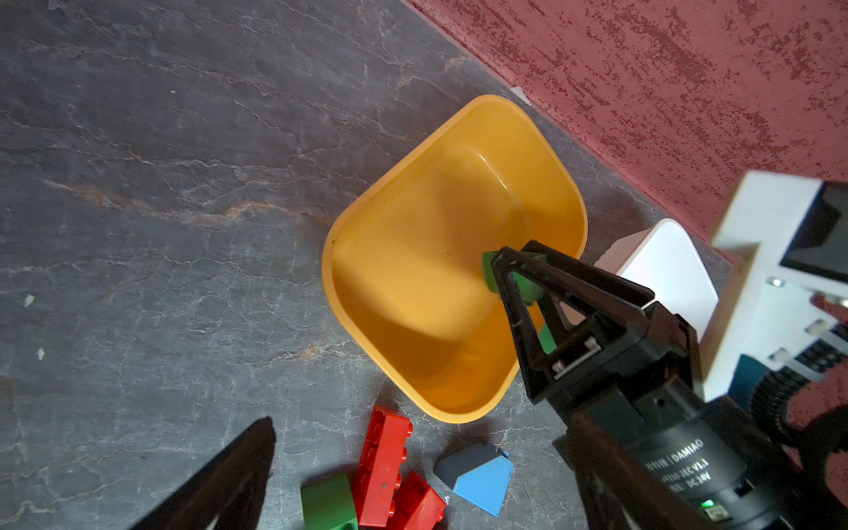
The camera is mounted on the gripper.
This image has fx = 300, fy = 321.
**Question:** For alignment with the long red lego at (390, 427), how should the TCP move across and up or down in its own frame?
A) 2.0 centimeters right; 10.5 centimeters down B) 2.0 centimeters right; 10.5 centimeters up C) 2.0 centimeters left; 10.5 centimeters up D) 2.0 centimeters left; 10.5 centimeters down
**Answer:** D

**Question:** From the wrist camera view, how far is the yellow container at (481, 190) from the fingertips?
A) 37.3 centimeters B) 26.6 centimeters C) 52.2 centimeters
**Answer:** B

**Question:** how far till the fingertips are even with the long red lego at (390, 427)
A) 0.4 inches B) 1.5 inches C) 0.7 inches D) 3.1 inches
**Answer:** D

